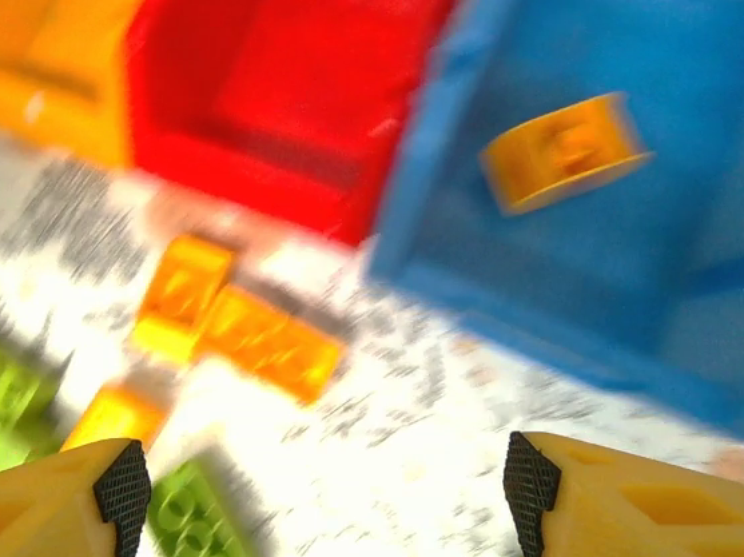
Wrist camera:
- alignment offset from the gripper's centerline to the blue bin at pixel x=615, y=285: 5.6 inches right, 1.8 inches down
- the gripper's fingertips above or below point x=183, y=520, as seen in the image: above
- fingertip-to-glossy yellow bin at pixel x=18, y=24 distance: 12.4 inches
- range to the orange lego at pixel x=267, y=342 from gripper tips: 5.9 inches
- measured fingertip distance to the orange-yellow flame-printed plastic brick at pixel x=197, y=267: 6.8 inches
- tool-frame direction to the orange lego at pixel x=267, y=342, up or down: down
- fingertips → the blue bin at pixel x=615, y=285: 8.4 inches
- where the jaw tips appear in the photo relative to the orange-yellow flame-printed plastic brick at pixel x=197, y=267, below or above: below
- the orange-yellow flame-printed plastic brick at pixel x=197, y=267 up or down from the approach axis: down
